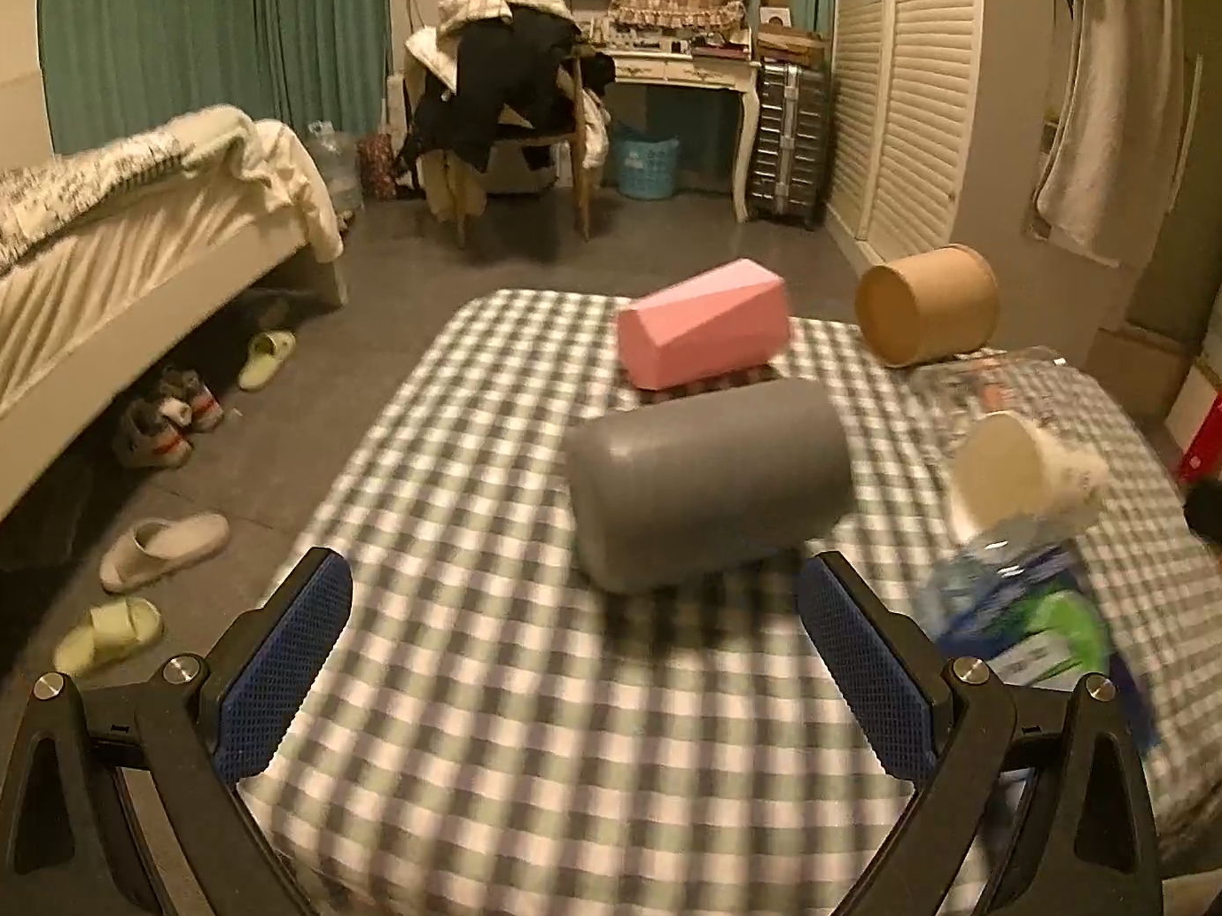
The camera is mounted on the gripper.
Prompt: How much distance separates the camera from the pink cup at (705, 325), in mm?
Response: approximately 293mm

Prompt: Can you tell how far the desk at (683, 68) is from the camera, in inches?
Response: approximately 73in

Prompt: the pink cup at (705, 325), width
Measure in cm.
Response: approximately 6cm

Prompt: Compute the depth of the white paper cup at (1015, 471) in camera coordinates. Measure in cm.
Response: approximately 19cm

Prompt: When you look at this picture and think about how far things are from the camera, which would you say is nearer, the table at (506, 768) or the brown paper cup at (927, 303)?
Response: the table

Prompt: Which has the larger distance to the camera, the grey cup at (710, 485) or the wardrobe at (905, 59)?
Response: the wardrobe

